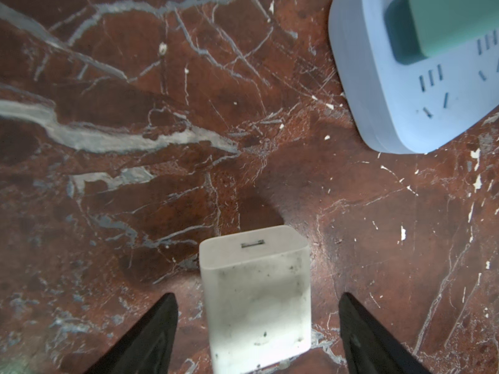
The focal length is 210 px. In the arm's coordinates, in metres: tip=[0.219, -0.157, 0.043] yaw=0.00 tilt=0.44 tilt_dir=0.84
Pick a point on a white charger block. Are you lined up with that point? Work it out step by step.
White charger block: pixel (256, 291)
Going straight down, the gripper lands at: (255, 299)
Error right in the picture: about 0.001 m
Error up in the picture: about 0.004 m
Picture right, in the arm's axes = (cos(yaw), sin(yaw)) = (cos(0.00), sin(0.00)) = (1.000, 0.000)
Picture up, in the arm's axes = (-sin(yaw), cos(yaw)) = (0.000, 1.000)
Move = error right * picture right + error up * picture up = 0.001 * (1.000, 0.000) + 0.004 * (0.000, 1.000) = (0.001, 0.004) m
New position = tip + move = (0.219, -0.157) + (0.001, 0.004) = (0.220, -0.153) m
Length of the move = sqrt(0.001^2 + 0.004^2) = 0.004 m
Lined up (within 0.02 m)? 0.004 < 0.02, so yes
